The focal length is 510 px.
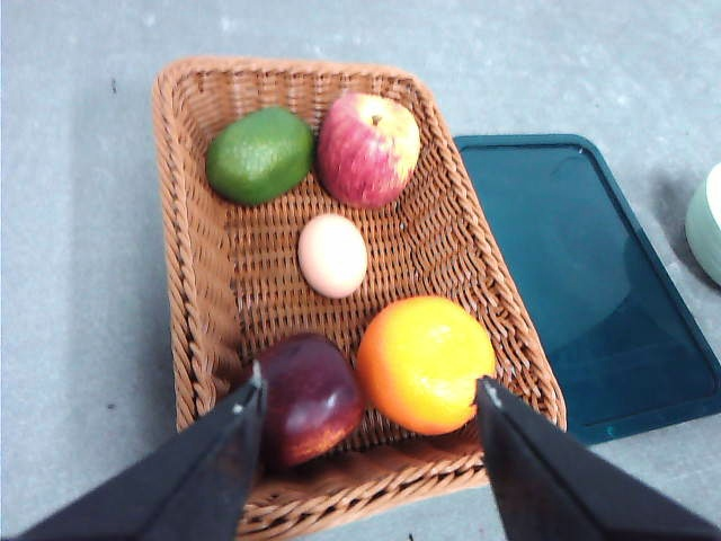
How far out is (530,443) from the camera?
0.305 feet

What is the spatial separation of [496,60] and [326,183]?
11.54 inches

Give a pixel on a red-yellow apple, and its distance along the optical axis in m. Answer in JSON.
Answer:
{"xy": [367, 148], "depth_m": 0.330}

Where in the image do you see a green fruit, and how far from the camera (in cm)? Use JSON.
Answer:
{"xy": [260, 154], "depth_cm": 32.4}

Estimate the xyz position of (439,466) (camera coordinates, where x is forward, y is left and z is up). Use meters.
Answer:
(0.250, -0.032, -0.096)

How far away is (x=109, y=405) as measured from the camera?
28.8 centimetres

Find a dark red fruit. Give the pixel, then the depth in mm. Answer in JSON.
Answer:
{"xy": [309, 397], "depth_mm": 246}

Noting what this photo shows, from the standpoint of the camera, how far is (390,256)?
1.217 ft

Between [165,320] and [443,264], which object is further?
[443,264]

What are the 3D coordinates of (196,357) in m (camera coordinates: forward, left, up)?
(0.246, 0.085, -0.042)

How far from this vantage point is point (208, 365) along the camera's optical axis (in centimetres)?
25.1

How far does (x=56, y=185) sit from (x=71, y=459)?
0.600 ft

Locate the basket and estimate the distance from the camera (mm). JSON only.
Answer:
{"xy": [192, 225], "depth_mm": 289}

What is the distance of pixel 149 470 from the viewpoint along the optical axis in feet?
0.28

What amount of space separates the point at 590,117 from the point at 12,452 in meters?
0.55

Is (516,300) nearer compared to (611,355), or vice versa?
(516,300)

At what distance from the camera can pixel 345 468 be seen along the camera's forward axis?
0.27 metres

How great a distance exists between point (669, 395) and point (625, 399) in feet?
0.13

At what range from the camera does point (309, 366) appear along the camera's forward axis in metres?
0.25

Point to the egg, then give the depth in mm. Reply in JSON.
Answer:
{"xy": [332, 256], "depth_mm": 316}

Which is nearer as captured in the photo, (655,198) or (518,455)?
(518,455)

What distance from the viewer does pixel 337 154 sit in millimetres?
338
